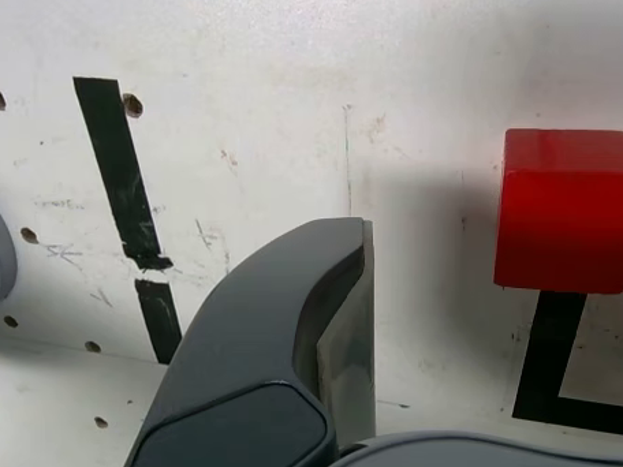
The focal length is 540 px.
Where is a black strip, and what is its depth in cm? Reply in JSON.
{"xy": [101, 105], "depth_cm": 21.0}
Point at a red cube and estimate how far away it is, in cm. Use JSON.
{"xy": [574, 194], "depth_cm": 14.6}
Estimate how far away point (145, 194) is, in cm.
23.0
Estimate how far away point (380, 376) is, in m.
0.258
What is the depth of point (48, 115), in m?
0.219
